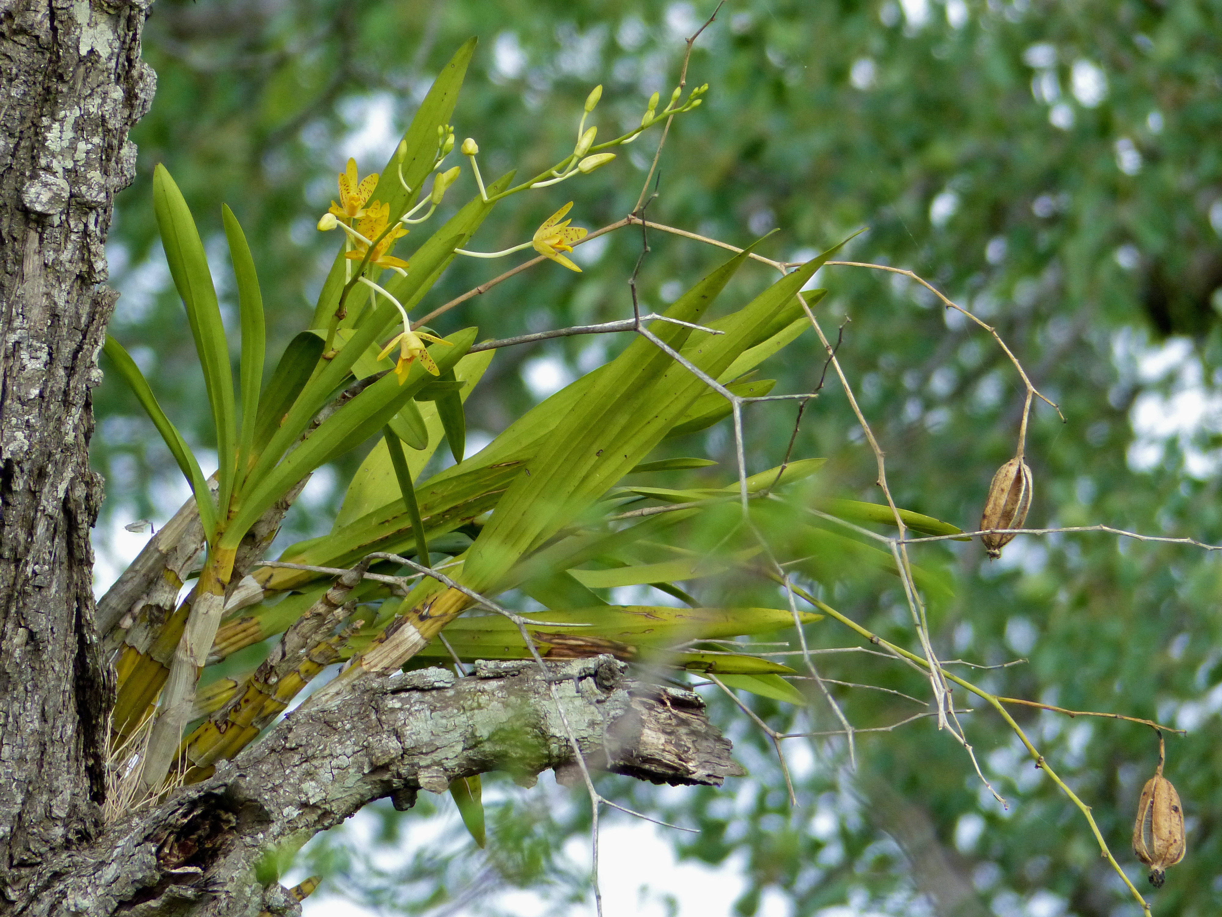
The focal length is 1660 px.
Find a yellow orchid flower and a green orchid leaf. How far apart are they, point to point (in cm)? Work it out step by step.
Yellow orchid flower: at (412, 352), depth ≈ 94.7 cm
Green orchid leaf: at (199, 317), depth ≈ 103.9 cm
Gap across the image ≈ 14.7 cm
Depth gap = 103.9 - 94.7 = 9.2 cm
Total distance = √(gap across the image² + depth gap²) = √(14.7² + 9.2²) = 17.3 cm
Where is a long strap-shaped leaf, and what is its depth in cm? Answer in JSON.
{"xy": [621, 423], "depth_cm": 102.7}
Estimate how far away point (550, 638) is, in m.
1.05
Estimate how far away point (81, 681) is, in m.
0.96
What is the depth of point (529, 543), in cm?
103.3
